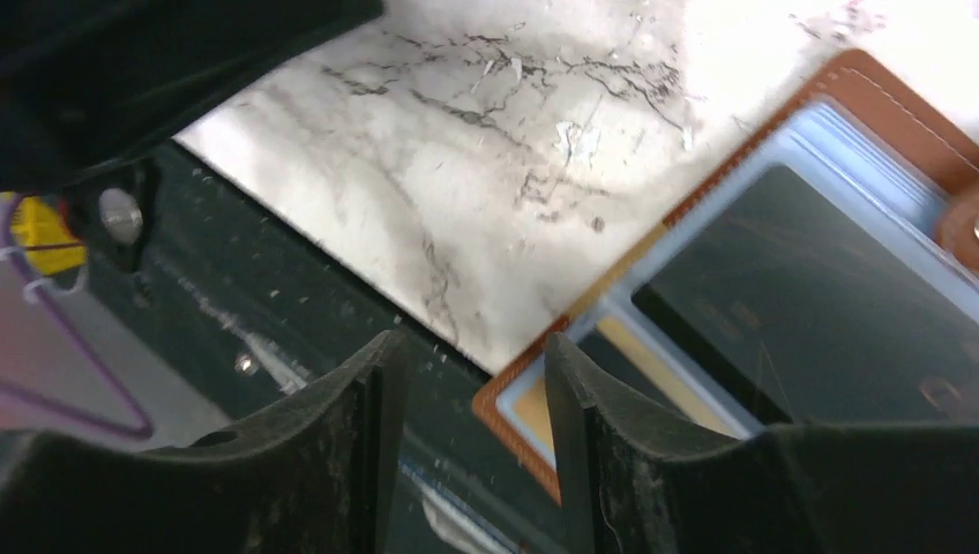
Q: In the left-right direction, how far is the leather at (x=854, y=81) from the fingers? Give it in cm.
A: 8.6 centimeters right
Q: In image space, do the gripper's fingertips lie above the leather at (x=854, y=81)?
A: no
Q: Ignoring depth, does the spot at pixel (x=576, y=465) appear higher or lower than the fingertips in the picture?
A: lower
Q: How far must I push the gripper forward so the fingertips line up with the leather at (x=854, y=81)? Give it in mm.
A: 23 millimeters
